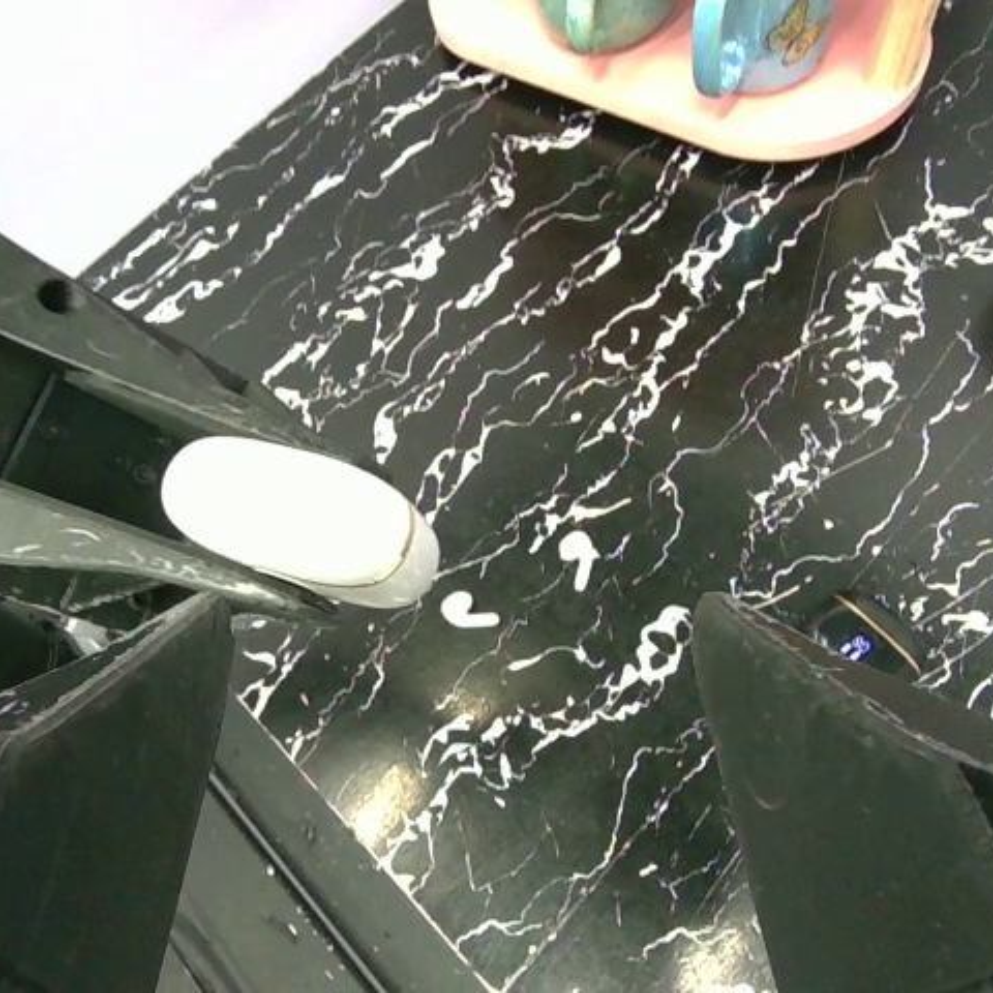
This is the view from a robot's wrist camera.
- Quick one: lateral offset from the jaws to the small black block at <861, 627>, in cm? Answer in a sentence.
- The lateral offset of the small black block at <861, 627> from the gripper fingertips is 19.1 cm to the right.
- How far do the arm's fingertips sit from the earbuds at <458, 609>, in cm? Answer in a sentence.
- Right now, the earbuds at <458, 609> is 31.1 cm from the gripper tips.
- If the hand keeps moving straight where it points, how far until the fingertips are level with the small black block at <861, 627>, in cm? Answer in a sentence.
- Along where the gripper points, the separation between its tips and the small black block at <861, 627> is 12.1 cm.
